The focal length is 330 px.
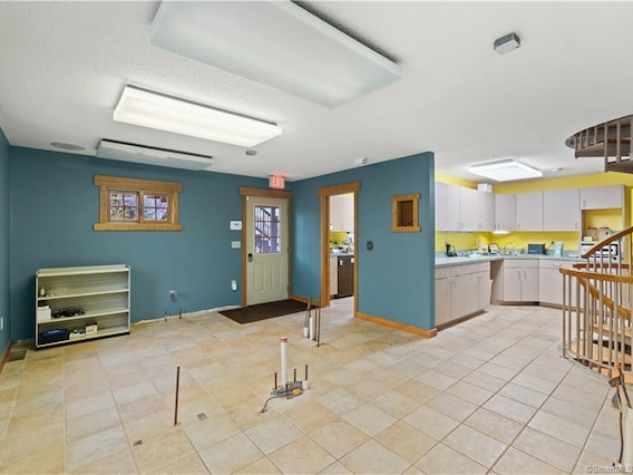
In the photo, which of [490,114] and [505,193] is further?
[505,193]

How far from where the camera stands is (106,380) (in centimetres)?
306

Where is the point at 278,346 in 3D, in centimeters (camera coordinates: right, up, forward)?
(-45, -128, 393)

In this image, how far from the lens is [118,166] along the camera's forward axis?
15.6 ft

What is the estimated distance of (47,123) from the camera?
3257 mm

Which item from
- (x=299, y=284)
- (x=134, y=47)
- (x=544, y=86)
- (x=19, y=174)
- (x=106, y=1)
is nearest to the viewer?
(x=106, y=1)

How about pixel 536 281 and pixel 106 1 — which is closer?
pixel 106 1

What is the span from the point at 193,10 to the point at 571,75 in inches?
94.0

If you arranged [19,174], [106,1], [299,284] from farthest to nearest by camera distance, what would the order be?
[299,284] → [19,174] → [106,1]

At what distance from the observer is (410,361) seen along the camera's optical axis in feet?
11.3

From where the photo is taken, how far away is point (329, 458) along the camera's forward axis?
1.98 meters

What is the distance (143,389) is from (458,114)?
367 centimetres

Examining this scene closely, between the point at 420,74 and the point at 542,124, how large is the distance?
1800 millimetres

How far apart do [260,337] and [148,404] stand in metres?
1.74

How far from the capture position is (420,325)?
14.2ft

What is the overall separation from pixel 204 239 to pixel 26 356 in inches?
103

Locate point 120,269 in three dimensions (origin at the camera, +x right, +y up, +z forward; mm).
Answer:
(-2611, -426, 4502)

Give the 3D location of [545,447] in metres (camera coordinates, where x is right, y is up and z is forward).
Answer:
(1.44, -1.32, 2.05)

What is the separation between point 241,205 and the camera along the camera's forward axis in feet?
19.5

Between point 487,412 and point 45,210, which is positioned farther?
point 45,210

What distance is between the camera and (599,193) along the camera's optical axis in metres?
5.50

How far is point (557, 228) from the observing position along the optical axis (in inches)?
233

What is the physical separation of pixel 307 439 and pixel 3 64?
122 inches
